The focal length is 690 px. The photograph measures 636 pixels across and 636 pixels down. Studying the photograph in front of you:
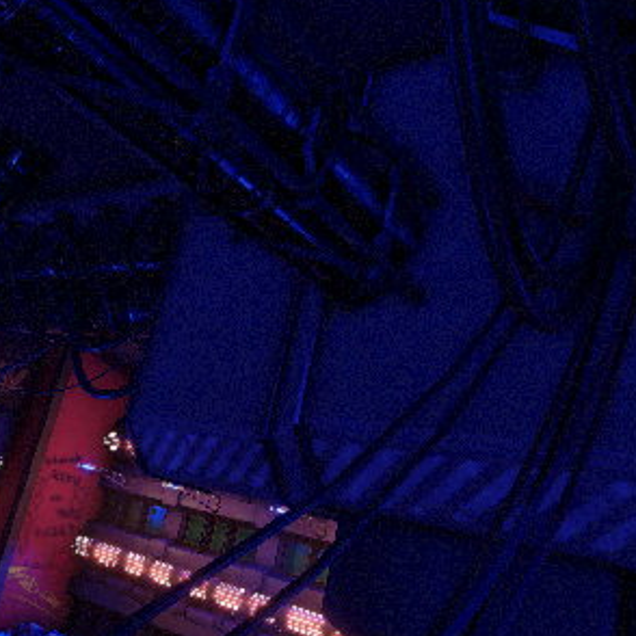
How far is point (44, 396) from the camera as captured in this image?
2929 cm

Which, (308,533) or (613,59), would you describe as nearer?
(613,59)

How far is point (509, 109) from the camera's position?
7534 millimetres

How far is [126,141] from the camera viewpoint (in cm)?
518

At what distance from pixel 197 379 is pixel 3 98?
581 centimetres

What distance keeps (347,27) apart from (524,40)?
8.63ft

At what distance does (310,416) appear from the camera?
7388 millimetres

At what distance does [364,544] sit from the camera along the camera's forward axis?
7523 mm

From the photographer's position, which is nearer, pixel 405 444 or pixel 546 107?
pixel 405 444

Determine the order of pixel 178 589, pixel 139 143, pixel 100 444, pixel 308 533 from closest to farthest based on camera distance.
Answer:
pixel 178 589
pixel 139 143
pixel 308 533
pixel 100 444

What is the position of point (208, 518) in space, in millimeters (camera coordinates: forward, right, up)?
(27855, -4603, -8138)

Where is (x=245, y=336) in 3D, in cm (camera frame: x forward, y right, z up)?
(1022, -114, -27)

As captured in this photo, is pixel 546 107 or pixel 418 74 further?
pixel 418 74

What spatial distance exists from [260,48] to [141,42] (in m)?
1.38

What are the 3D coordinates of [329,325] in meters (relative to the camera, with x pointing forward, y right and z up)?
(7.70, 0.08, -0.08)

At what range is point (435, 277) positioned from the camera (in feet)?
23.7

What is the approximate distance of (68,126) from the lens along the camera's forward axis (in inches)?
456

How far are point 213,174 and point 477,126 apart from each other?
2.84m

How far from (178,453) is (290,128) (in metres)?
6.44

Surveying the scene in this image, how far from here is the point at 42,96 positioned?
10806 millimetres

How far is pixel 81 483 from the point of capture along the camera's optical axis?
30.1 metres

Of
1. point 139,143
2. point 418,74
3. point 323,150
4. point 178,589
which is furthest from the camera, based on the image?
point 418,74

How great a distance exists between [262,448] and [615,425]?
16.1 feet
